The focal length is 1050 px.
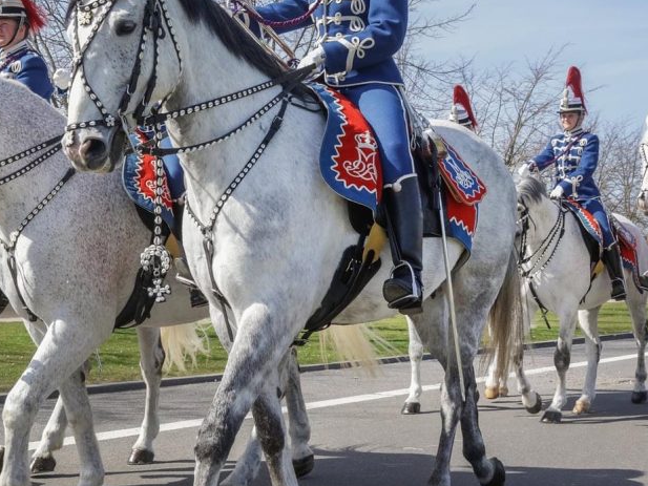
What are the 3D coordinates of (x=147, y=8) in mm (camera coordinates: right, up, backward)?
(-732, 972, -4309)

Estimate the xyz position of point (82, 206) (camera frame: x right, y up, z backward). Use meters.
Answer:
(-1.31, 0.20, -5.61)

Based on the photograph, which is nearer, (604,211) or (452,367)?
(452,367)

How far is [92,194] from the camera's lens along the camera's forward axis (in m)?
5.72

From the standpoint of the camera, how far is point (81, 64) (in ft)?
13.7

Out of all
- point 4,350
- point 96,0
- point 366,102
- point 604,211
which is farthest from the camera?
point 4,350

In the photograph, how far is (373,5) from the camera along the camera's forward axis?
17.7 feet

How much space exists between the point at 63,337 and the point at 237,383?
1.36 meters

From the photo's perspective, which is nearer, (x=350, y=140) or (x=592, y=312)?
(x=350, y=140)

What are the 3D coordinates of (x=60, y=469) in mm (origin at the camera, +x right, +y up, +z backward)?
(-1904, -1639, -7516)

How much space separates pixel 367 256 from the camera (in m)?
5.07

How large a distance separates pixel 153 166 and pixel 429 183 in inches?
58.8

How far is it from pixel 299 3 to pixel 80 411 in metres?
2.65

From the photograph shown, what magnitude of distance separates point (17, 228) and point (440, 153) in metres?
2.31

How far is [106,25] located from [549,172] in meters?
19.7

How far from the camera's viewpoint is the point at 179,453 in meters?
8.17

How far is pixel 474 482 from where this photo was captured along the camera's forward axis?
716cm

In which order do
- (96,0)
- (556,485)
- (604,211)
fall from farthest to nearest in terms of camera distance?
(604,211), (556,485), (96,0)

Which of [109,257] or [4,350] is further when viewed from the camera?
[4,350]

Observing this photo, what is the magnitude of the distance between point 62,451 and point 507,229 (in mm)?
3960

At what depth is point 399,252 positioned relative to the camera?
502cm

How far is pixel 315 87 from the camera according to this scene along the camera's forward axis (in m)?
5.39

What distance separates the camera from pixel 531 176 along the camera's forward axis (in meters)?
11.1
